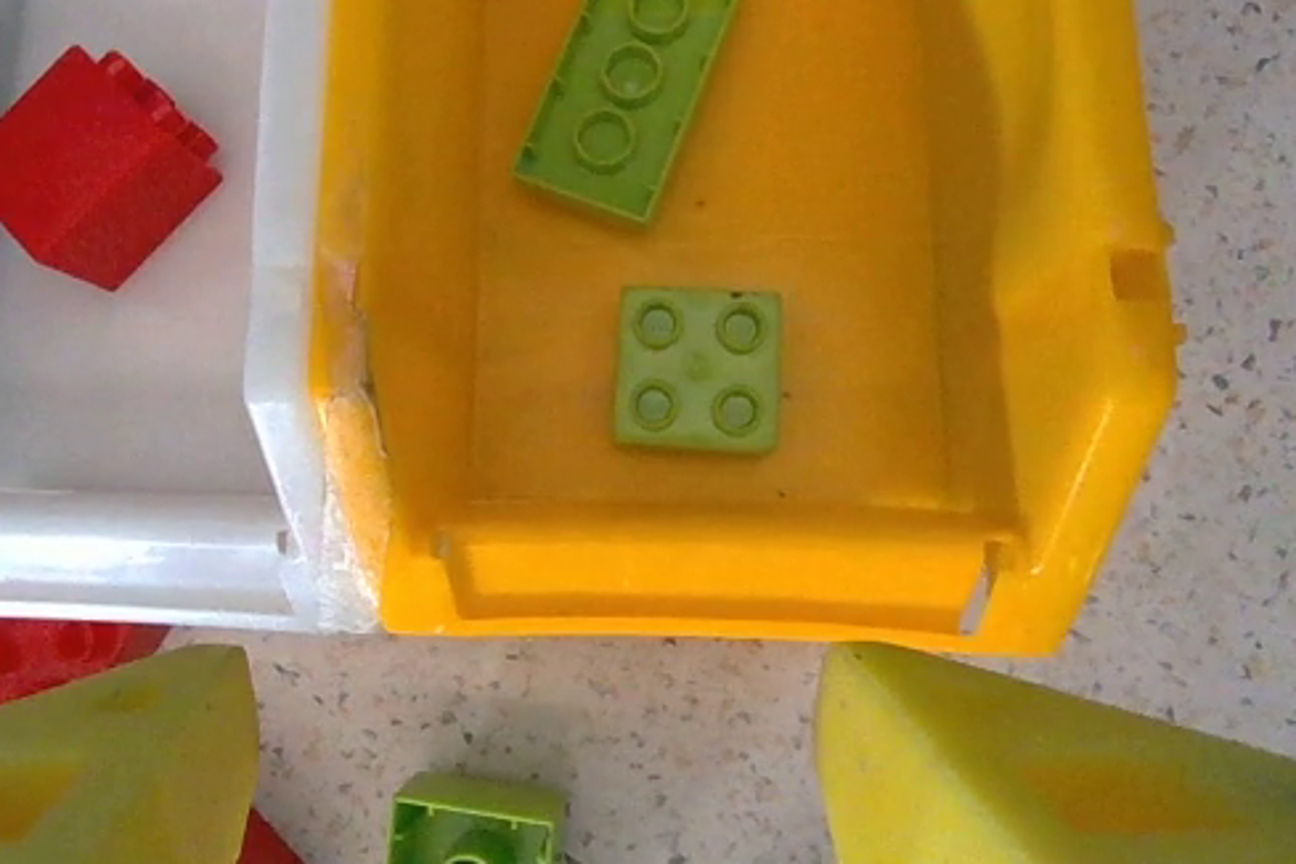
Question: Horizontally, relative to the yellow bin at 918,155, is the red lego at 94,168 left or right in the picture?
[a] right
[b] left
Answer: [b] left

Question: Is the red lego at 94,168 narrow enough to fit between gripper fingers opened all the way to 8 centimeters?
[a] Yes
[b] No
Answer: [a] Yes

